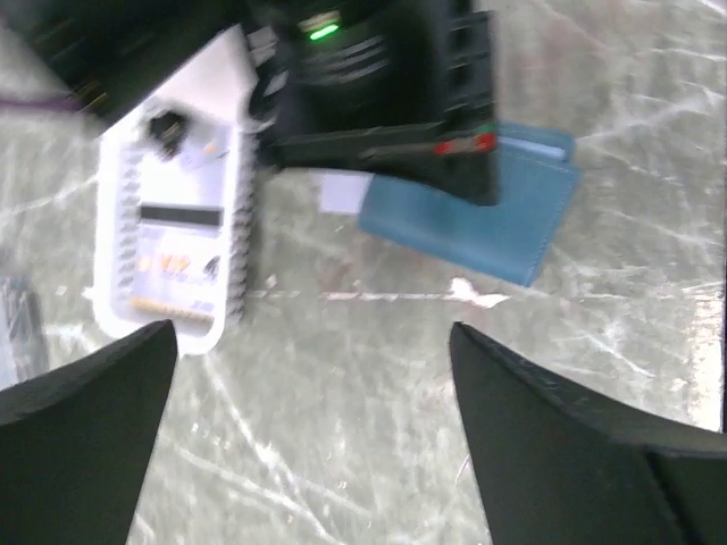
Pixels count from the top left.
Which is the closer of the two, the surface at (654, 133) or the surface at (324, 87)? Tell me briefly. -> The surface at (324, 87) is closest.
Which is the closer of the two, the surface at (53, 321) or the surface at (598, 98)? Tell me briefly. -> The surface at (598, 98) is closest.
Which is the closer of the two, the surface at (643, 125) or the surface at (23, 125)? Tell me briefly. -> The surface at (643, 125) is closest.
What distance separates the surface at (676, 84) from the camera? Tell me briefly. -> Somewhere near 10.1 inches.
how far away is the surface at (324, 87) from the surface at (654, 133)
Tell me briefly. -> Just about 7.2 inches.
Quick check: how far is the surface at (23, 125) from the surface at (676, 84)? Tell me briefly. -> Straight line: 18.7 inches.
I want to know how far the surface at (53, 321) is from the surface at (643, 125). Tell me briefly. -> That's roughly 17.6 inches.
